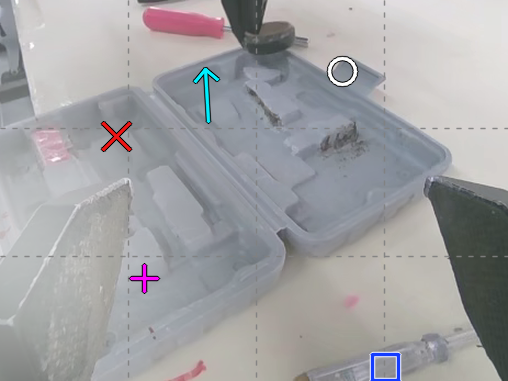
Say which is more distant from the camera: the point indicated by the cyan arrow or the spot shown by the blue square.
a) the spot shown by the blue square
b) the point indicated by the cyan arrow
b
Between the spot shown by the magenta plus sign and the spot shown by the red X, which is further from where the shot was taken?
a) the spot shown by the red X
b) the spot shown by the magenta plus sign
a
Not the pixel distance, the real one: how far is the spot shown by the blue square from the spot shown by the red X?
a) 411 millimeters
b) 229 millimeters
b
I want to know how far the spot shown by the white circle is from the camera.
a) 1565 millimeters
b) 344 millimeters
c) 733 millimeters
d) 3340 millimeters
b
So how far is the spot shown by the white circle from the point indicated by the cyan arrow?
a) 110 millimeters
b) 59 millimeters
a
